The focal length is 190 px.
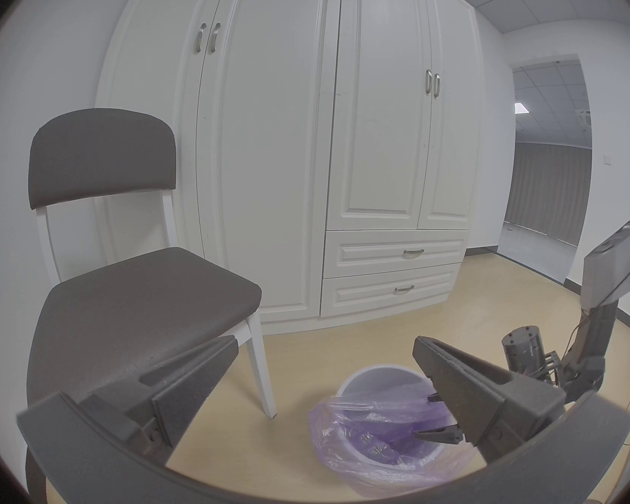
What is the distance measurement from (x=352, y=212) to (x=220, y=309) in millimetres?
515

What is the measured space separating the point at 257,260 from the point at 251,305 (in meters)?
0.36

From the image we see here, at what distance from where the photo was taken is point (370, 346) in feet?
2.38

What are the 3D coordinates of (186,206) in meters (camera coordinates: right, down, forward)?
(-0.385, -0.132, 0.509)

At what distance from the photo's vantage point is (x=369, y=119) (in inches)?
21.03

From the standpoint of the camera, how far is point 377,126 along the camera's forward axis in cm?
54.8

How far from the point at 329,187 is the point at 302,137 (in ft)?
0.57

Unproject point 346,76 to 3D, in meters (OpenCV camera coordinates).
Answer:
(0.092, -0.550, 0.464)

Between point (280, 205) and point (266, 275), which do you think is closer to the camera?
point (280, 205)

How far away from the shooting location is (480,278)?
49.23 inches

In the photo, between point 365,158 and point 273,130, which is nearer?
point 273,130

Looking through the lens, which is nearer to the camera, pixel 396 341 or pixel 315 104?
pixel 315 104

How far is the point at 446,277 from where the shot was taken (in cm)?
90.3

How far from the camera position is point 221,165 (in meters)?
0.49

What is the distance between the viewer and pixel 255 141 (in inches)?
19.37

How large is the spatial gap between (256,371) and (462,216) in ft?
3.39

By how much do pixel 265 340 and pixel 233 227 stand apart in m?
0.47

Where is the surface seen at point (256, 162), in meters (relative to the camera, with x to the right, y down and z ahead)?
(-0.170, -0.256, 0.515)

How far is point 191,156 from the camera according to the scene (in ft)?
1.52

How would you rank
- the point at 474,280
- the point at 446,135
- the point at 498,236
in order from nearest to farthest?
the point at 446,135
the point at 474,280
the point at 498,236

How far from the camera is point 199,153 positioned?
46.5 centimetres

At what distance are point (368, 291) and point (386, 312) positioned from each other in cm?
20.1

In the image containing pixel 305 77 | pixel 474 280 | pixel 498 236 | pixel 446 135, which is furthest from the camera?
pixel 498 236
